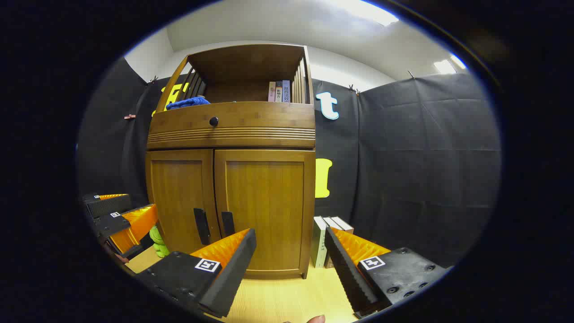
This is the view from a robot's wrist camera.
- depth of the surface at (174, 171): 33.7 cm.
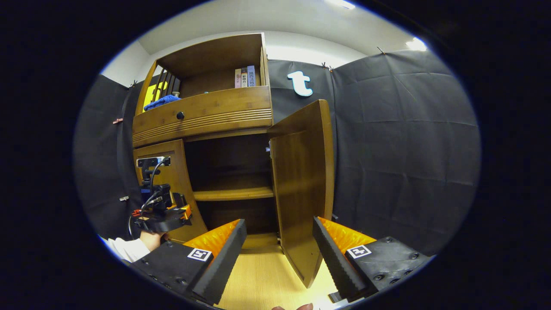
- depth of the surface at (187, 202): 39.1 cm.
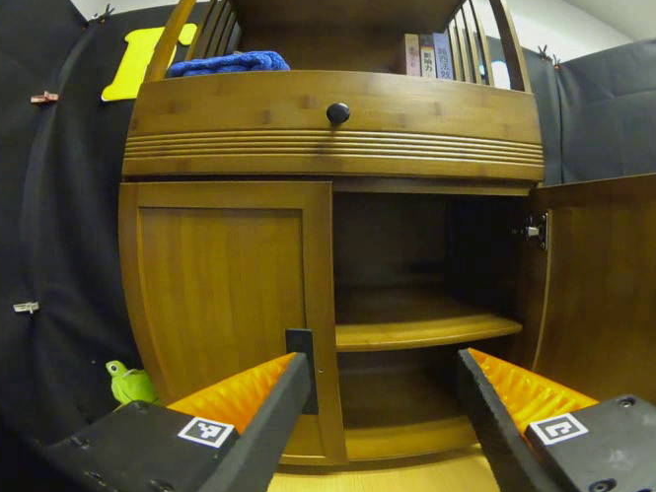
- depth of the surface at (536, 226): 34.4 cm.
